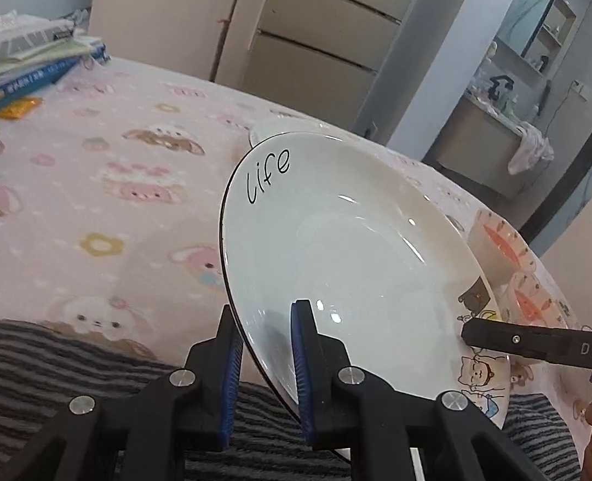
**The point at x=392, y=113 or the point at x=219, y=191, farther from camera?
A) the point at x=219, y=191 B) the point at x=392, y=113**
B) the point at x=392, y=113

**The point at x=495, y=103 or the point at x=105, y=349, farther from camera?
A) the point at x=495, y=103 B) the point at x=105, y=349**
A) the point at x=495, y=103

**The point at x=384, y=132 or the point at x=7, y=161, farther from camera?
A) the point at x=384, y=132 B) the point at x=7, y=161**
A) the point at x=384, y=132

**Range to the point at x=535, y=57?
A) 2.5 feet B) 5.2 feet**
B) 5.2 feet

